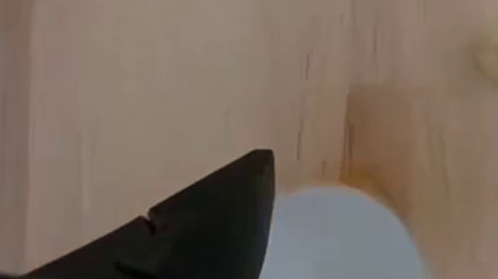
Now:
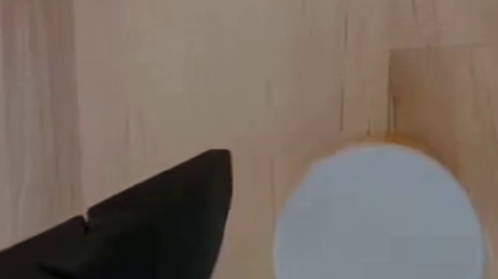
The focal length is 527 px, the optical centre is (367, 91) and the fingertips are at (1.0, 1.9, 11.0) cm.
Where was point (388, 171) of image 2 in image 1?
[340, 211]
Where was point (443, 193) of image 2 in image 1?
[391, 236]
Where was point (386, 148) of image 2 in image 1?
[339, 188]
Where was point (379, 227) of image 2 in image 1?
[329, 266]
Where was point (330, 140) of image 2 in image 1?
[286, 173]
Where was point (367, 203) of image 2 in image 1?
[318, 242]
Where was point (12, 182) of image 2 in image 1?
out of view
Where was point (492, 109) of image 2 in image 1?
[443, 150]
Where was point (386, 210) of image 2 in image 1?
[336, 249]
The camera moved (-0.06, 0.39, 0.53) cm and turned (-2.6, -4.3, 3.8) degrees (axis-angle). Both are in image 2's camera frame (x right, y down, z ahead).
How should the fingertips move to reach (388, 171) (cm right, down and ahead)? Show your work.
In image 1: (340, 211)
Lens distortion: small, but the shift is too small to rely on once the turn is undone
Estimated depth ≈ 11.1 cm
Right of the camera = (x - centre x) · depth / focal length = (388 - 367) · 11.1 / 527 = 0.4 cm
Down from the camera = (y - centre y) · depth / focal length = (171 - 91) · 11.1 / 527 = 1.7 cm
Offset = (right, down, depth) - fingertips = (0.4, 1.7, 11.1) - (1.0, 1.9, 11.0) = (-0.6, -0.2, 0.1) cm
Between the fingers? yes
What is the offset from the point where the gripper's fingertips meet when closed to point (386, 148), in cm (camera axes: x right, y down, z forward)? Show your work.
In image 1: (339, 188)
Lens distortion: small
Corrected for the turn = (339, 188) rotated by (2.6, 4.3, -3.8) degrees = (384, 164)
Shift in y = 164 - 148 = 16 px
Pixels from centre = 164 - 91 = 73 px
Depth = (focal length · move down - pixels from centre · move ahead) / shift = (527 · 0.39 - 73 · 0.53) / 16 = (205.53 - 38.69) / 16 = 166.84 / 16 = 10.4 cm
Right of the camera = (x - centre x) · depth / focal length = (386 - 367) · 10.4 / 527 = 0.4 cm
Down from the camera = (y - centre y) · depth / focal length = (148 - 91) · 10.4 / 527 = 1.1 cm
Offset = (right, down, depth) - fingertips = (0.4, 1.1, 10.4) - (1.0, 1.9, 11.0) = (-0.6, -0.8, -0.6) cm
Between the fingers? yes
